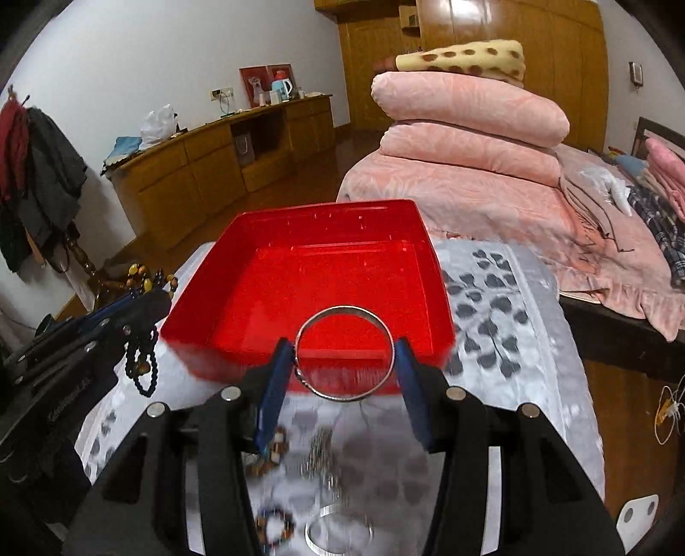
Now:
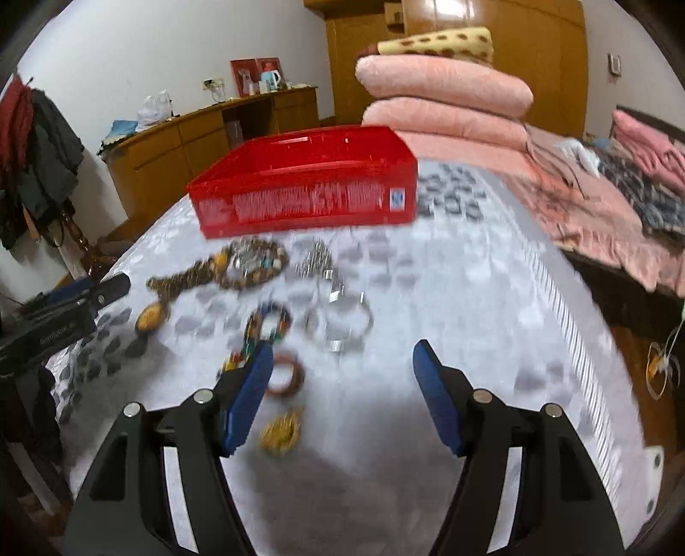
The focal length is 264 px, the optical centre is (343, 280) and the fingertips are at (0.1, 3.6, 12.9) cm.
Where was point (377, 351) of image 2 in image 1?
out of view
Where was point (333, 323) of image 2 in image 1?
[334, 534]
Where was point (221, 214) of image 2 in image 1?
[208, 367]
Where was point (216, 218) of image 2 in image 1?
[204, 368]
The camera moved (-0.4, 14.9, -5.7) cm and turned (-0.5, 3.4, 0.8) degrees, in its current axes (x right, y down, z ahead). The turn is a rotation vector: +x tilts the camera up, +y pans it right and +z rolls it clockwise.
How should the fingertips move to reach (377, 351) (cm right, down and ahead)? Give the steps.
Same point in image 1: out of view, so can't triangulate
Estimated depth: about 15.8 cm
Right of the camera: about 2.1 cm
Down from the camera: about 4.4 cm
From the fingertips = (right, down, depth) - fingertips = (2.1, 4.4, 15.8) - (0.1, 3.6, 12.9) = (2.0, 0.8, 2.9) cm
Would closing now pinch that exact spot? no
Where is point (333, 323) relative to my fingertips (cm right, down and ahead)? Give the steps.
Same point in image 1: (334, 534)
Lens distortion: too large to triangulate
Estimated depth: about 17.8 cm
Right of the camera = (x - centre x) * depth / focal length = (333 - 343) * 17.8 / 264 = -0.7 cm
Down from the camera = (y - centre y) * depth / focal length = (323 - 280) * 17.8 / 264 = 2.9 cm
From the fingertips = (right, down, depth) - fingertips = (-0.7, 2.9, 17.8) - (0.1, 3.6, 12.9) = (-0.8, -0.7, 4.9) cm
Would closing now pinch that exact spot? no
